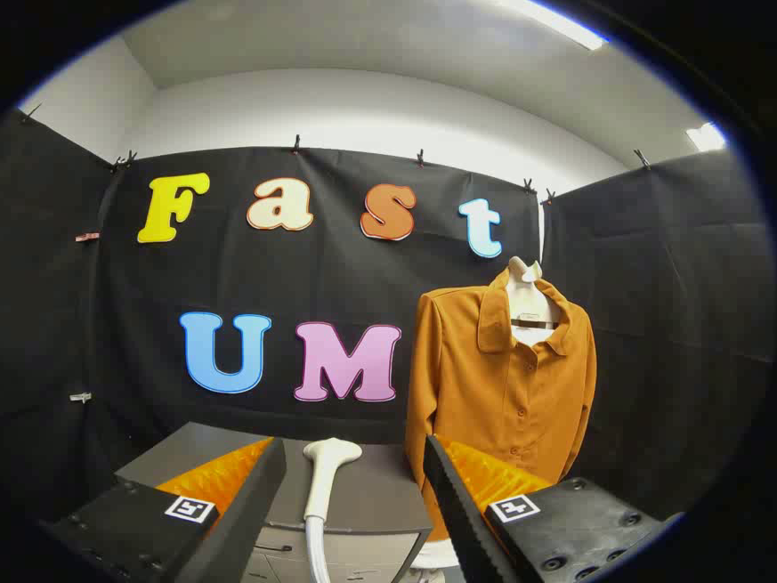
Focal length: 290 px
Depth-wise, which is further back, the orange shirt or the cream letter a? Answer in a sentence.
The cream letter a is the farther one.
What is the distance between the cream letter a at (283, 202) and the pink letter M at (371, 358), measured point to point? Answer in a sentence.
I'd say 27.5 inches.
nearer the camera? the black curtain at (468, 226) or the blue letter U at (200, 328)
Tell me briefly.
Looks like the blue letter U.
